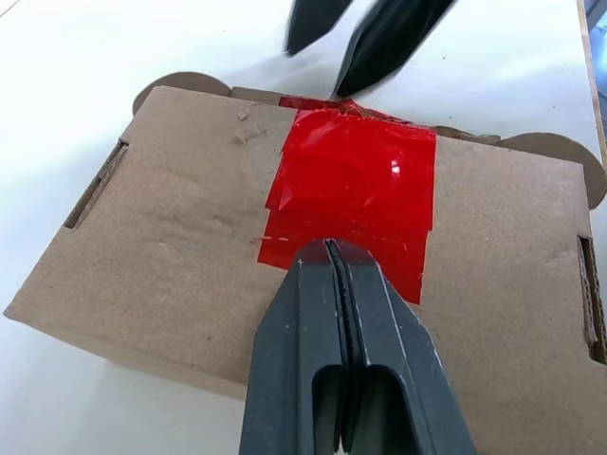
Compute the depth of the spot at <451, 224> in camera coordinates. 10.8 centimetres from the camera.
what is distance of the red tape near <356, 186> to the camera The camera is 11.5 centimetres from the red tape near <356, 186>.
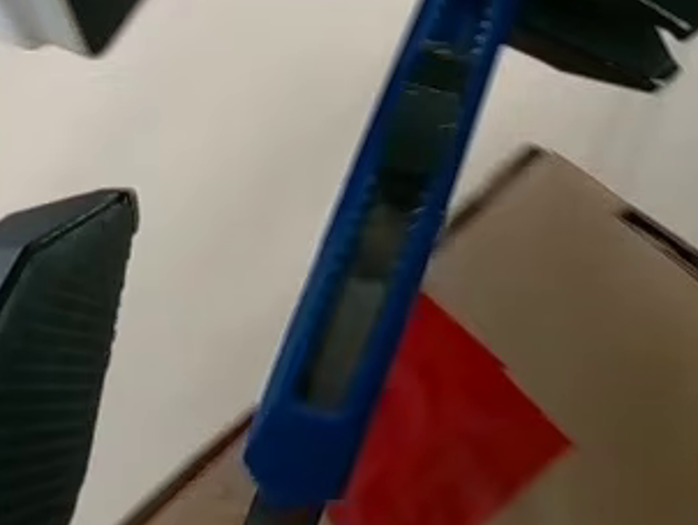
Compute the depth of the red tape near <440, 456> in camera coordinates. 20.3 centimetres from the camera.
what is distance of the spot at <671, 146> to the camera The camera is 30.1 centimetres from the spot at <671, 146>.
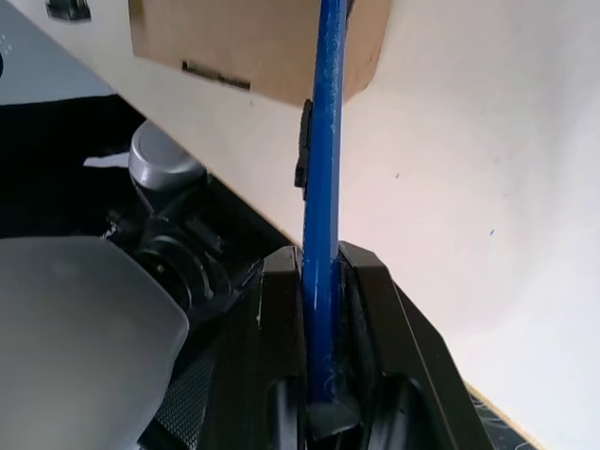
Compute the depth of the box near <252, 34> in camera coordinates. 14.1 centimetres from the camera.
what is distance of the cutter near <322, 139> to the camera The camera is 8.2 centimetres from the cutter near <322, 139>.
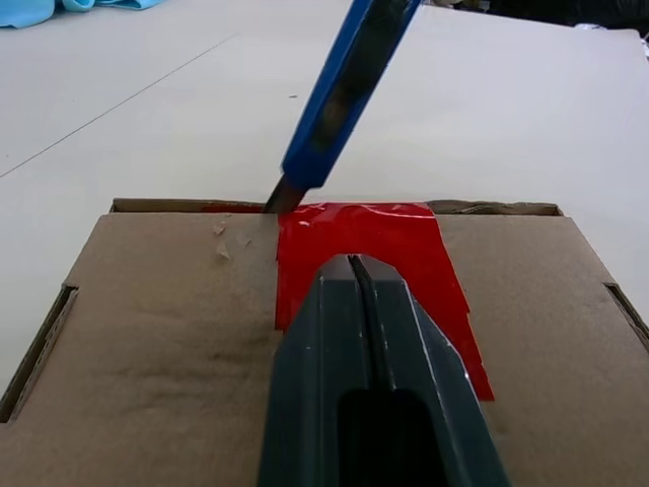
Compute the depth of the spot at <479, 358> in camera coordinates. 9.2 centimetres from the camera.
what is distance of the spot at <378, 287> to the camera The camera is 7.4 centimetres from the spot at <378, 287>.
